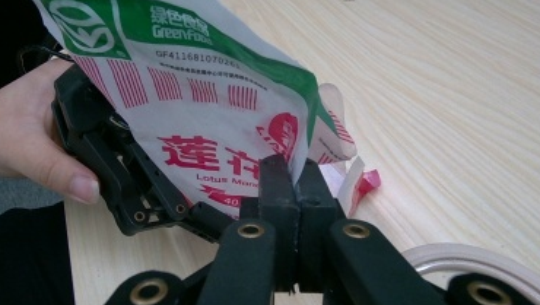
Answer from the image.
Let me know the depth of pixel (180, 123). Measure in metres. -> 0.132 metres
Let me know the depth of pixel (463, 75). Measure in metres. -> 0.314 metres
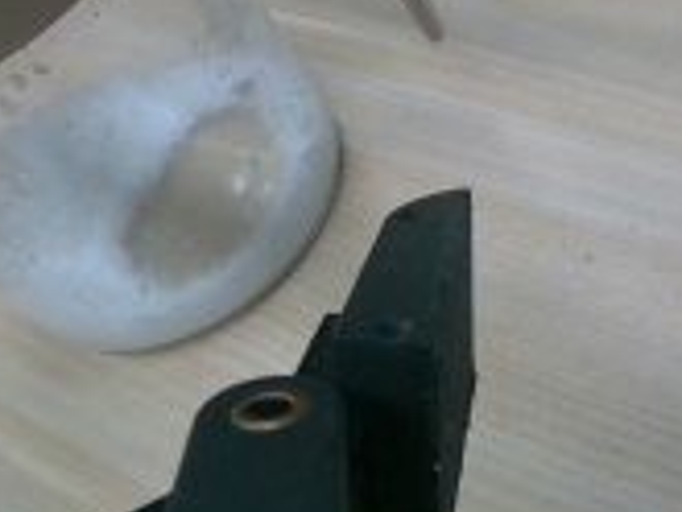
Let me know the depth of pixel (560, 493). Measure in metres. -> 0.148 metres
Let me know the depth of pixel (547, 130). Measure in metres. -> 0.188 metres
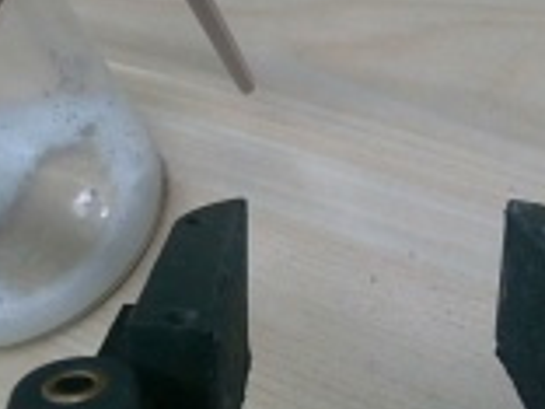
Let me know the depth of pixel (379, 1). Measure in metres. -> 0.226 metres
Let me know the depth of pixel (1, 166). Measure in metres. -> 0.149 metres
